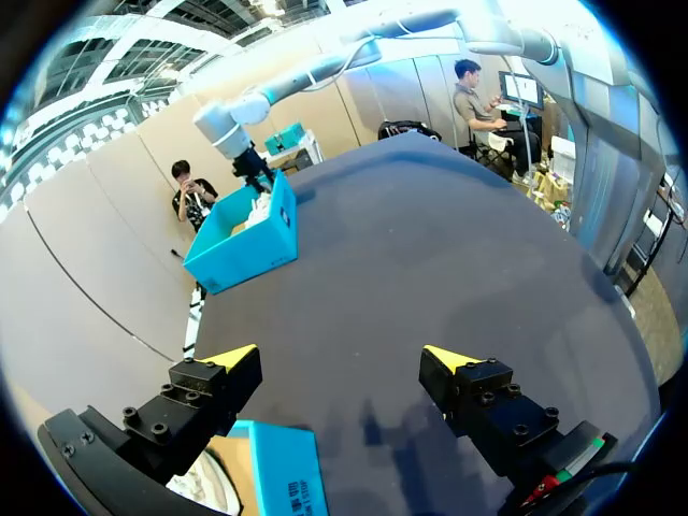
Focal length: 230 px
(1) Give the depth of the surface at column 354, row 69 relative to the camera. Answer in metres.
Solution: 1.53 meters.
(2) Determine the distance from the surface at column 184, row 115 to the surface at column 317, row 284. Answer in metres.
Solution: 2.75 meters.
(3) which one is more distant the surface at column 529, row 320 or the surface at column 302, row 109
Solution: The surface at column 302, row 109.
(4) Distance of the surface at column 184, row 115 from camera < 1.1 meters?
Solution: No.
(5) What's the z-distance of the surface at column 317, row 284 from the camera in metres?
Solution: 0.49 meters.
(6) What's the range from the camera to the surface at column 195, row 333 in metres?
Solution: 1.64 meters.
